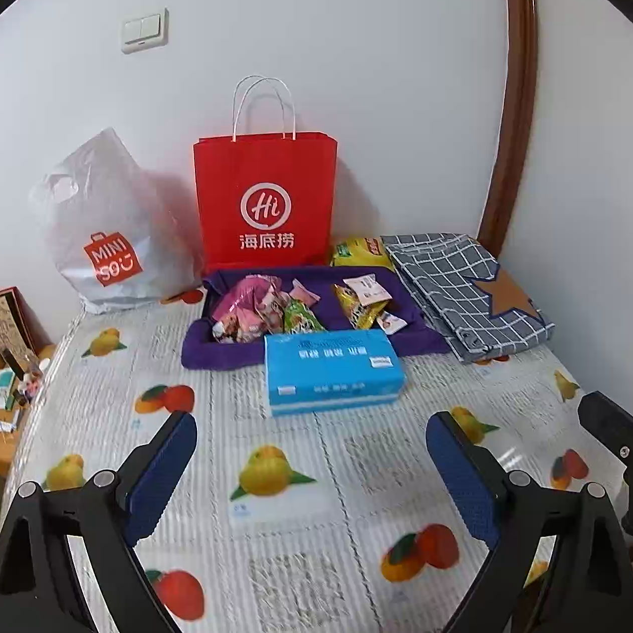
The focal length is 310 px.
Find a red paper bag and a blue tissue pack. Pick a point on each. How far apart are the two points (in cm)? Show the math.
Red paper bag: at (265, 202), depth ~ 47.9 cm
Blue tissue pack: at (335, 370), depth ~ 33.5 cm
Difference in the image plane ~ 27.6 cm
Depth difference = 47.9 - 33.5 = 14.4 cm
Distance = sqrt(difference in the image plane**2 + depth difference**2) = sqrt(27.6**2 + 14.4**2) = 31.1 cm
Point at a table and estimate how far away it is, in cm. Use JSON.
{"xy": [317, 483], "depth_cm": 28.7}
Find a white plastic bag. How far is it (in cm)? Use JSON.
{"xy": [112, 242], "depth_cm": 41.0}
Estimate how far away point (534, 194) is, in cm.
54.1
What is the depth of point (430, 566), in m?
0.213
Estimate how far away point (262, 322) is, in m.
0.397
